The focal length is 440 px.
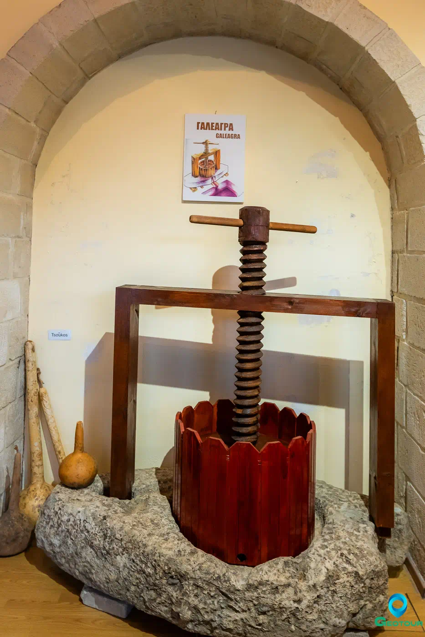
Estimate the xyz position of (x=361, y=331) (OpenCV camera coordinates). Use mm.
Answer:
(606, 55, 1785)

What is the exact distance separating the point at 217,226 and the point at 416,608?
4.92 feet

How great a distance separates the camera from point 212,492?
133cm

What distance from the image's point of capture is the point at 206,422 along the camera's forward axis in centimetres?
160

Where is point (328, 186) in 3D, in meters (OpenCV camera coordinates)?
(0.47, -0.53, 1.77)

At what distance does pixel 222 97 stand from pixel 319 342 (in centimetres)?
107

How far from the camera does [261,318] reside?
1484mm

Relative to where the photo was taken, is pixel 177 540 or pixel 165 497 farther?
pixel 165 497

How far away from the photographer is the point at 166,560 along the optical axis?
1.23 meters

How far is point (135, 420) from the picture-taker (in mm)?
1655

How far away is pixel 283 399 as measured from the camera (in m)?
1.82

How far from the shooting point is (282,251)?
1.79 m

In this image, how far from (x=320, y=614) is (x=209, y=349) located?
986 mm

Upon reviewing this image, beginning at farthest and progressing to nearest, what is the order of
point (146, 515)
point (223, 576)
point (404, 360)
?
point (404, 360)
point (146, 515)
point (223, 576)

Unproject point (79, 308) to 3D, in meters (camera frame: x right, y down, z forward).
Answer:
(-0.56, -0.04, 1.86)

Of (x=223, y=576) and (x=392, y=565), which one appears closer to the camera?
(x=223, y=576)

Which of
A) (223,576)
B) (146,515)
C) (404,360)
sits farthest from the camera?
(404,360)

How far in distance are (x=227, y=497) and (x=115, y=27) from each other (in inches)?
65.9

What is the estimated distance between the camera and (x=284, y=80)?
177 cm

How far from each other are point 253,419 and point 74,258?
101 cm

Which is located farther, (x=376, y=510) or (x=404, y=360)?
(x=404, y=360)

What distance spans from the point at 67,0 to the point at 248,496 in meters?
1.76

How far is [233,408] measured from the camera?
150 cm
